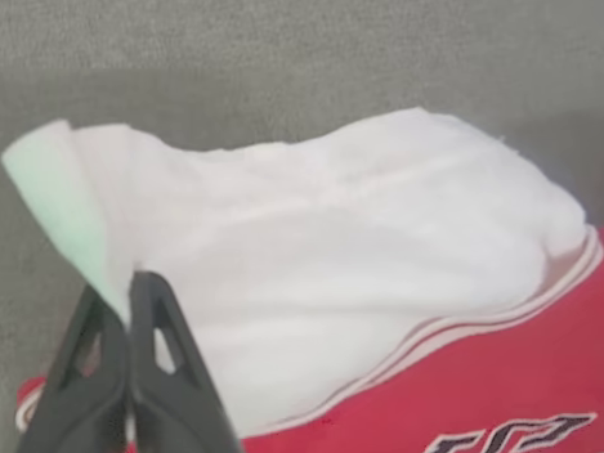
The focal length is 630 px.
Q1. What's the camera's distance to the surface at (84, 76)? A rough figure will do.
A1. 24 cm.

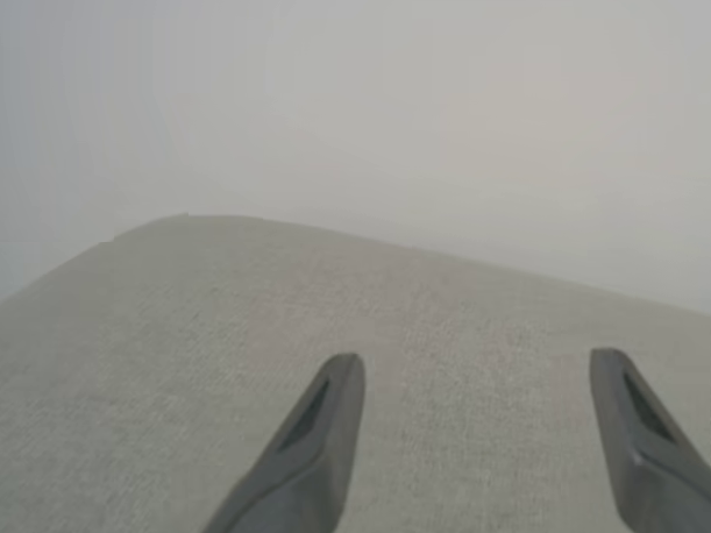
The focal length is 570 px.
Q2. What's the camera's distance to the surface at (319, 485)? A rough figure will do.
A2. 8 cm.

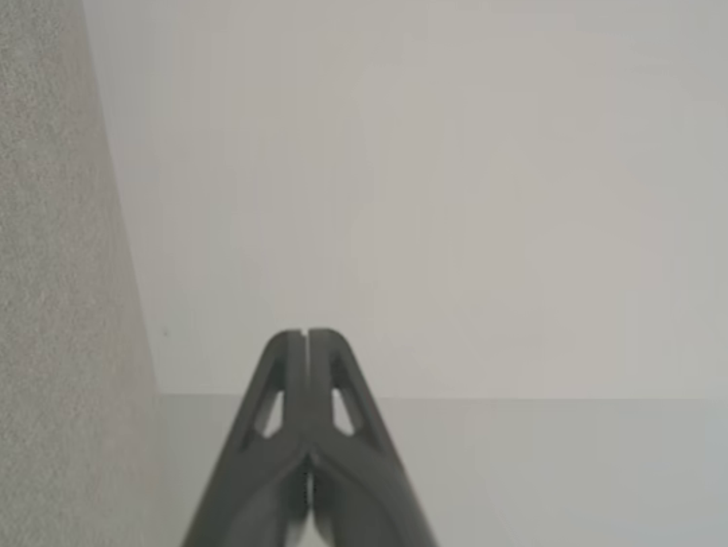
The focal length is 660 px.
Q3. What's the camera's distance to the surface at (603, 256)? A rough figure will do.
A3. 62 cm.

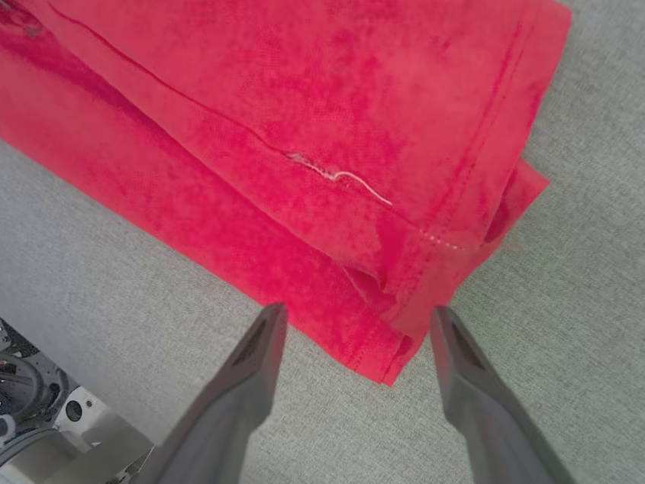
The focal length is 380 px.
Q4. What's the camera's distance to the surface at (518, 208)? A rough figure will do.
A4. 13 cm.

